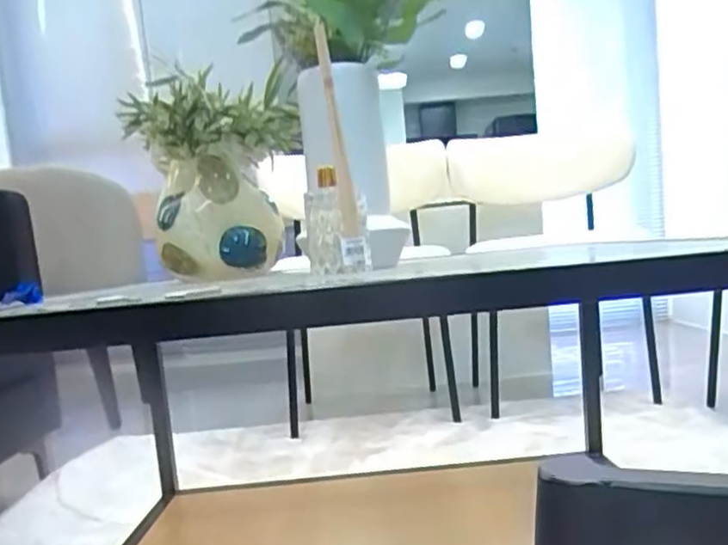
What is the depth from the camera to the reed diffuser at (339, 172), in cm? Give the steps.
Edge pixels: (317, 18), (355, 272)
Actual span parallel to the image plane ≈ 24.0 cm
Span in pixels = sqrt((355 - 317)^2 + (272 - 18)^2) = 257 px
Focal length ≈ 690 px
Distance from the camera = focal length * actual span / span in pixels = 690 * 24.0 / 257 = 64.4 cm
